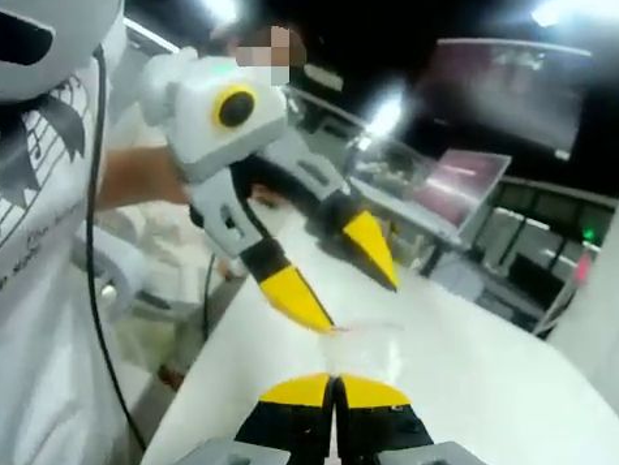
Query: Say which is nearer to the lens: the point at x=331, y=145 or the point at x=227, y=76.
Result: point at x=227, y=76
Query: depth from camera for the point at x=507, y=395
I need it in cm. Just the number.
Result: 25.6
Query: How far from the camera would you say the point at x=450, y=188 is, in cm? Just the number.
Result: 69.1
